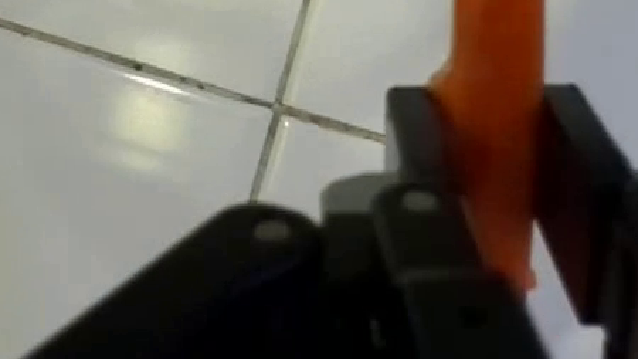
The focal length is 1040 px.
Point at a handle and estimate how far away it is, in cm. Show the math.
Location: (502, 9)
Endpoints: (431, 81), (543, 86)
Size in pixels = √((543 − 431)² + (86 − 81)²) = 112 px
Real size ≈ 1.7 cm
Depth = focal length × real size ÷ size in pixels = 1040 × 1.7 ÷ 112 = 15.8 cm
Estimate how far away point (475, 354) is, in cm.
9.3
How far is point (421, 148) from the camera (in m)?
0.147
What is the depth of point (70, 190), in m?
0.291
